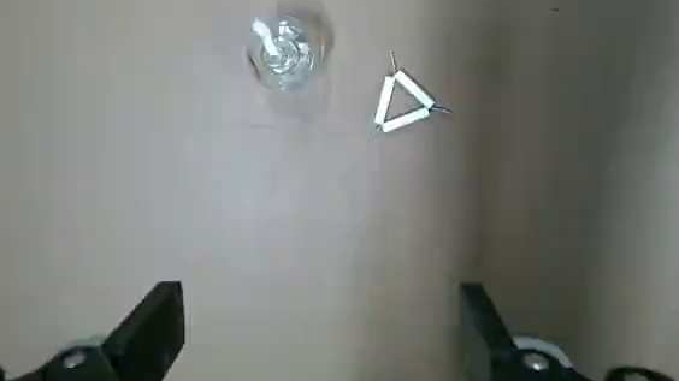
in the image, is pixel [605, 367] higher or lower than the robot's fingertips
Pixel [605, 367] is lower in the image.
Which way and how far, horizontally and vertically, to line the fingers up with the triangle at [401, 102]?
The offset is 6.3 cm right and 4.3 cm up.
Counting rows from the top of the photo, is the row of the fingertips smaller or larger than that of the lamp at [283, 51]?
The row number is larger for the fingertips.
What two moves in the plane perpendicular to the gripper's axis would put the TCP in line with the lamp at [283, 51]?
The in-plane displacement from the gripper axis to the lamp at [283, 51] amounts to 7.3 cm left and 10.2 cm up.
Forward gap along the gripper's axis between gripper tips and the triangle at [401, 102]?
That'd be 39.8 cm.
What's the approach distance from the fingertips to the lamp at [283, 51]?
Approx. 39.5 cm.
